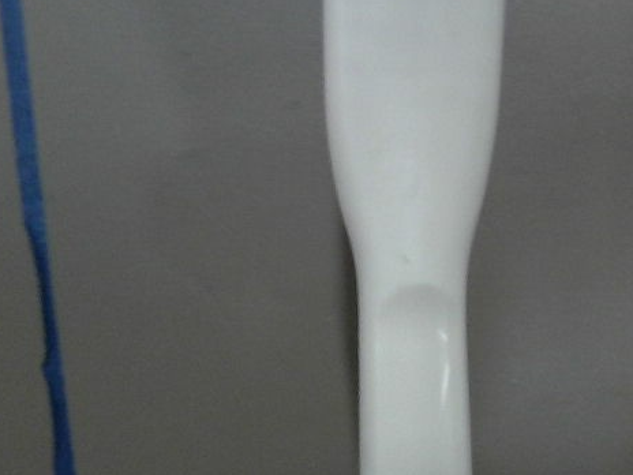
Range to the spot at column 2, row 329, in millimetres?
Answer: 290 mm
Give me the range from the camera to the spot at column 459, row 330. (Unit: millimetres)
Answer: 149 mm
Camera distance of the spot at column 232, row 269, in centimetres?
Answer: 27.5 cm
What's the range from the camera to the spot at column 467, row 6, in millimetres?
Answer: 149 mm
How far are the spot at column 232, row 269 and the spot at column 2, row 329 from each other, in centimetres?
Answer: 10.8 cm
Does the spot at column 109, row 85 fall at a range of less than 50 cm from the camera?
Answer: Yes
